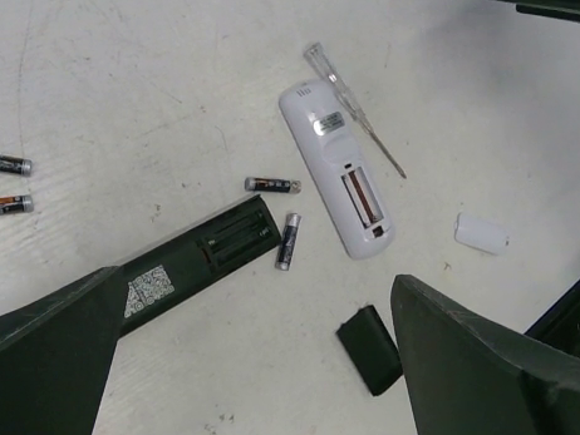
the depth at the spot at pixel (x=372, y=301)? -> Looks like 402 mm.
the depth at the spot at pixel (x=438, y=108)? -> Looks like 456 mm.
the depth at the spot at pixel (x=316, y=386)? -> Looks like 370 mm.
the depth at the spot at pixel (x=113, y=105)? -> Looks like 318 mm.
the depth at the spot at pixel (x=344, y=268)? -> Looks like 392 mm.
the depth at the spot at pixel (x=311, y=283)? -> Looks like 377 mm.
